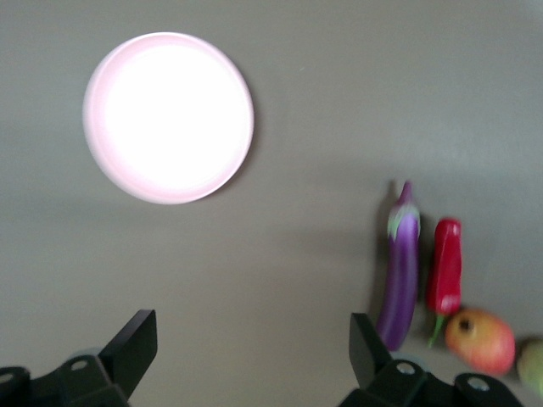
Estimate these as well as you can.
- claw alignment to the pink plate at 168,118: 12 centimetres to the left and 15 centimetres up.
- the chili pepper at 444,292 lateral offset relative to the gripper: 22 centimetres to the right.
- the purple eggplant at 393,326 left or right of hand: Right.
- camera range to the purple eggplant: 42 centimetres.
- end effector advance needed to reach the pink plate: 26 centimetres.
- the chili pepper at 444,292 approach depth from the gripper tips: 24 centimetres.
